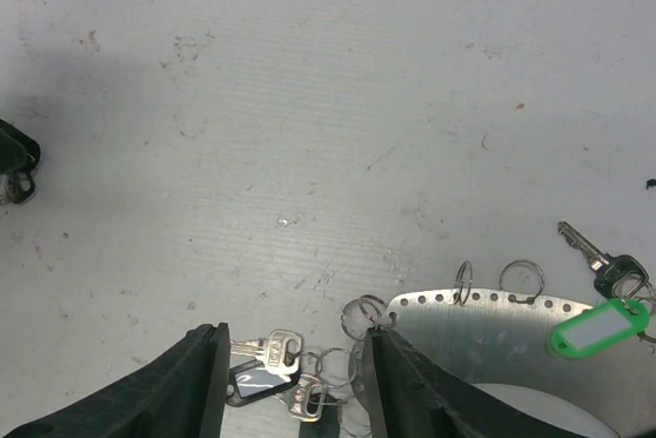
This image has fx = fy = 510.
> Is the x-value of the silver key at (268, 349) larger than that of the tiny metal key at (614, 269) in the image?
No
> If a box is put right beside the silver key at (268, 349) on its left-hand side in the picture, is it horizontally closer to the green tag at (610, 322) than the silver key at (268, 349) is?
No
> Splitting the image down the middle and listing items per half, on which half's list, right or left, does the tiny metal key at (614, 269) appear?
Right
